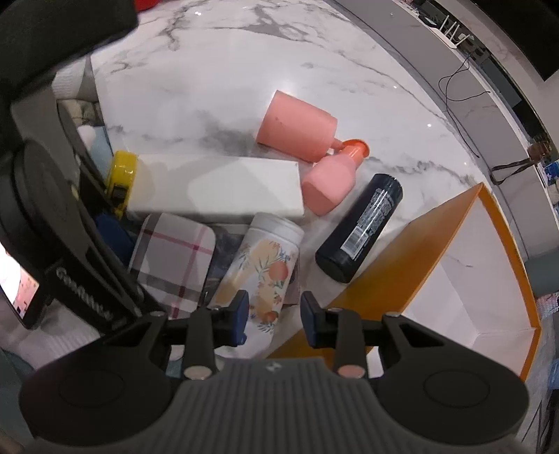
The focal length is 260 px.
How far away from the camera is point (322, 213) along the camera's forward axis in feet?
0.827

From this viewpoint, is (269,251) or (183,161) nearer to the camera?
(269,251)

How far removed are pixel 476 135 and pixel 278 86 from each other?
5.089ft

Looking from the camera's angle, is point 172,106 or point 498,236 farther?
point 172,106

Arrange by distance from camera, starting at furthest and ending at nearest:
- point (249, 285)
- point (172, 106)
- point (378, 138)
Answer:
point (378, 138) > point (172, 106) > point (249, 285)

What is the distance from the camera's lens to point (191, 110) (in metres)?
0.268

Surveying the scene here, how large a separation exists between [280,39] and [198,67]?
0.169 meters

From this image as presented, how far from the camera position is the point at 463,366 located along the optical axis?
0.048 meters

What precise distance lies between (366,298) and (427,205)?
0.221 m

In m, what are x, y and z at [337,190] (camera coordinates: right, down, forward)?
(0.057, -0.041, 0.233)

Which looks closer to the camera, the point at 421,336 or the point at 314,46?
the point at 421,336

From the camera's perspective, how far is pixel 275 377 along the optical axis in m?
0.052

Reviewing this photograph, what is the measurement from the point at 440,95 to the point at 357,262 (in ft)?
5.482

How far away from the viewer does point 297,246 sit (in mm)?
202

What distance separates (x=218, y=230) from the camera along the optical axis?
0.212 metres

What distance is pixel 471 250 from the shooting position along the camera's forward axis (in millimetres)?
245

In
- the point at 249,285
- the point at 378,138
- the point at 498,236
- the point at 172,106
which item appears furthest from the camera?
the point at 378,138

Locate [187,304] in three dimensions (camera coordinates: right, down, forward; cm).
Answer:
(-6.1, 4.8, 17.1)

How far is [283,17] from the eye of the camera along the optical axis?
0.393 metres

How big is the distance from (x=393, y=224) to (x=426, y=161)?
15.4 centimetres

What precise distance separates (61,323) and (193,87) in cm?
30.0

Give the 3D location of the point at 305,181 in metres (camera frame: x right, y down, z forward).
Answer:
(0.028, -0.050, 0.237)

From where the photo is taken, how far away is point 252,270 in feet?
0.610
